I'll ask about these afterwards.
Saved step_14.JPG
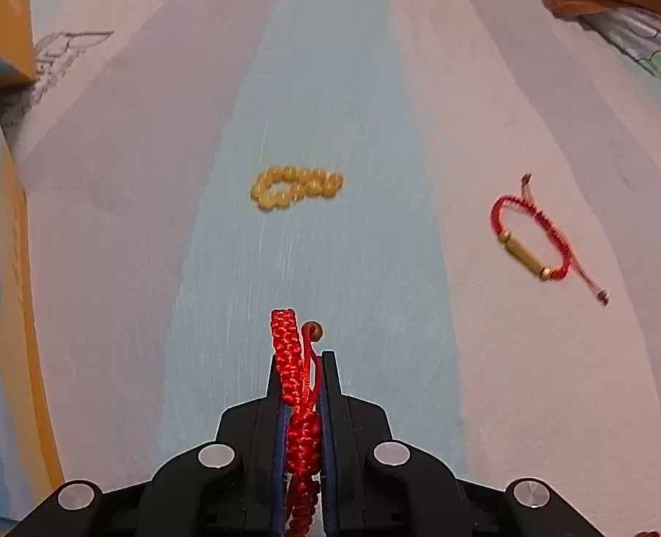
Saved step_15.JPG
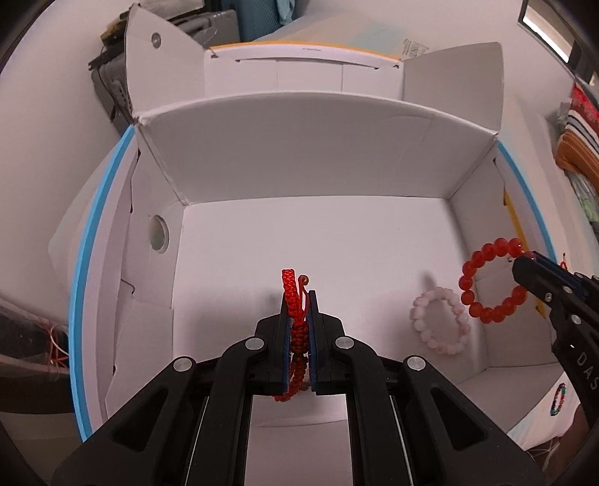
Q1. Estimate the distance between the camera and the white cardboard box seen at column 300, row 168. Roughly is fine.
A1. 200mm

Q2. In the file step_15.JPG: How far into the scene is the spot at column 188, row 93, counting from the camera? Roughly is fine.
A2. 239mm

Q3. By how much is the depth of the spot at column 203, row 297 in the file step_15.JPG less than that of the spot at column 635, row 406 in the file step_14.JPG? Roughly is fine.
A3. 30mm

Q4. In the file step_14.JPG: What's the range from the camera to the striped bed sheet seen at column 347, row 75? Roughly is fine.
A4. 395mm

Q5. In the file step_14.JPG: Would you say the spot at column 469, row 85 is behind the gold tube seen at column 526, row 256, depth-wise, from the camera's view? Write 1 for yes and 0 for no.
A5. 1

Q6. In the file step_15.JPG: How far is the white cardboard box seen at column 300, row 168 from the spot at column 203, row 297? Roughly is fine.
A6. 145mm

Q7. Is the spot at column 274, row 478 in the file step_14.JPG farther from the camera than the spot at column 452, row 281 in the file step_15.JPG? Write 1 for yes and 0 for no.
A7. 0

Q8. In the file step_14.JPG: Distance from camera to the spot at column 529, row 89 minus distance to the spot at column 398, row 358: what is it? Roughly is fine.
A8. 224mm

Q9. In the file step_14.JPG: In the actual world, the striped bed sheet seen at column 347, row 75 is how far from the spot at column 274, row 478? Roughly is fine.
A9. 389mm

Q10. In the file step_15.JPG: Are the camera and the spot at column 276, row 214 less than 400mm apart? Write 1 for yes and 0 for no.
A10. 1

